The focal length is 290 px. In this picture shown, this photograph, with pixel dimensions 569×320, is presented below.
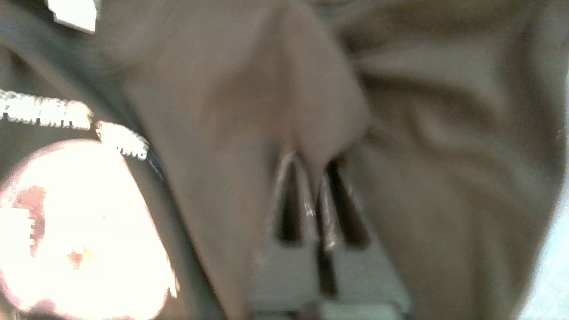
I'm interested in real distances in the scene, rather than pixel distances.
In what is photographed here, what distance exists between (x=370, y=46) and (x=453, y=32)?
37mm

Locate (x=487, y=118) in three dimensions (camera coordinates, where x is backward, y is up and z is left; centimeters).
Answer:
(-13.1, 2.0, -9.3)

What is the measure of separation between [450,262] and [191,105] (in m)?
0.161

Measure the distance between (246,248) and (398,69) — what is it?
0.116 meters

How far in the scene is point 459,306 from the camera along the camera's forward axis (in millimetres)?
131

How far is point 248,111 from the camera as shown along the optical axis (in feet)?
0.530

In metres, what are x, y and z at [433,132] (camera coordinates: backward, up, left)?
(-0.140, 0.014, -0.073)

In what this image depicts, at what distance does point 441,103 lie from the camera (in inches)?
5.39

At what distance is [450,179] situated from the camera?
0.141 metres

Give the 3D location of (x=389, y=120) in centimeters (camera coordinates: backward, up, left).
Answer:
(-14.7, 2.1, -5.3)

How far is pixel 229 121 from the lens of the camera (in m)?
0.165

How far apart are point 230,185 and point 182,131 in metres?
0.046

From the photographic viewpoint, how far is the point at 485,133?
132mm

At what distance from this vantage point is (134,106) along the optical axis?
0.562 feet

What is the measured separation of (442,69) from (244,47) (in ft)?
0.322

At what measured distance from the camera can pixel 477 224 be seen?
0.443 ft

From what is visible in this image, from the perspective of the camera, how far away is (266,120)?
15.8 centimetres

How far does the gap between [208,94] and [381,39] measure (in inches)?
3.83
